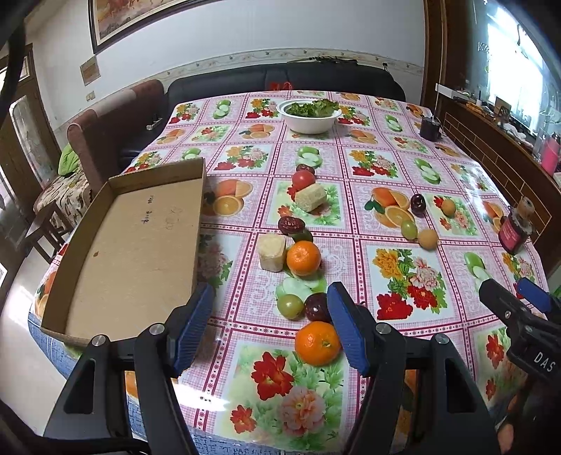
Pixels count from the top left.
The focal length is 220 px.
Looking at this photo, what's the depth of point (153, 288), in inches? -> ~8.0 inches
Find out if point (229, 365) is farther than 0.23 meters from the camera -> No
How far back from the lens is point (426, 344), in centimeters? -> ~6.3 centimeters
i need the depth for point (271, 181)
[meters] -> ~0.335 meters
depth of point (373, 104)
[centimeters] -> ~52.4 centimeters
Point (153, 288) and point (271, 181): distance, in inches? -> ~9.1 inches
